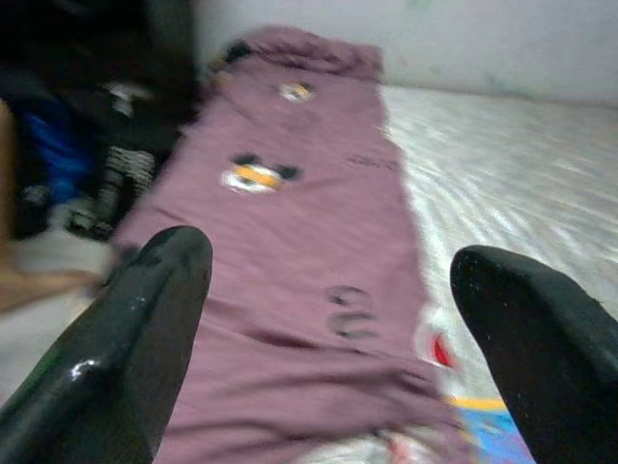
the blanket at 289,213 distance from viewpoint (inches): 23.2
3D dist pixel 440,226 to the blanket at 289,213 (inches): 9.6
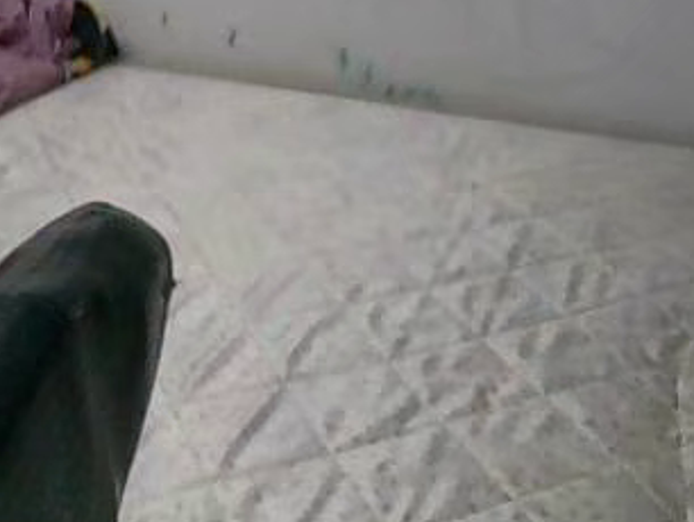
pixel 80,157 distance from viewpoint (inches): 45.9
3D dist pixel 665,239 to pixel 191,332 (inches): 20.1
